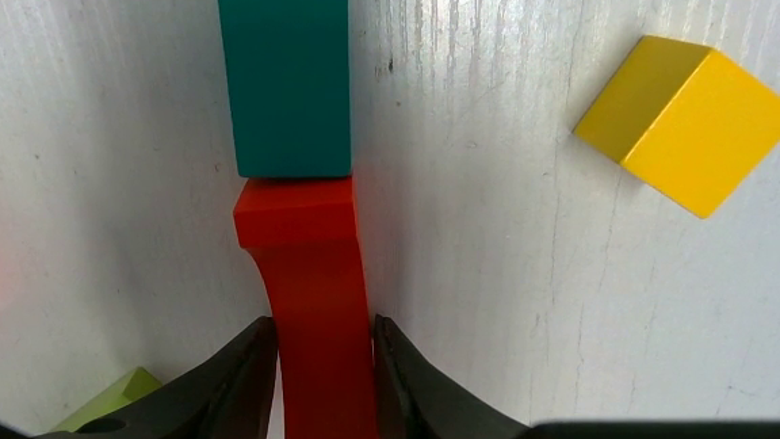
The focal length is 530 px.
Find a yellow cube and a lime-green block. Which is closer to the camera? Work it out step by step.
Yellow cube: pixel (688, 122), depth ≈ 10.0 cm
Lime-green block: pixel (137, 382), depth ≈ 15.4 cm
Depths: 10.0 < 15.4
Closer to the camera: yellow cube
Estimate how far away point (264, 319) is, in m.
0.142
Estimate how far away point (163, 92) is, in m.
0.120
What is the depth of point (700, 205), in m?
0.108
